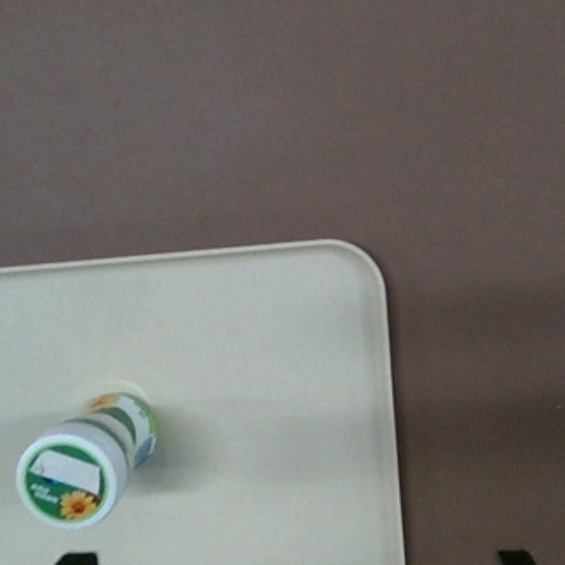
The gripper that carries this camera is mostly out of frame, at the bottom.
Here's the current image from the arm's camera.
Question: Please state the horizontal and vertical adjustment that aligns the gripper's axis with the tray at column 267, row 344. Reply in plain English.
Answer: 3.9 centimeters left and 0.7 centimeters up should do it.

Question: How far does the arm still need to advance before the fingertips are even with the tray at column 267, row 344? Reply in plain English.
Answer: About 27.1 centimeters along the axis.

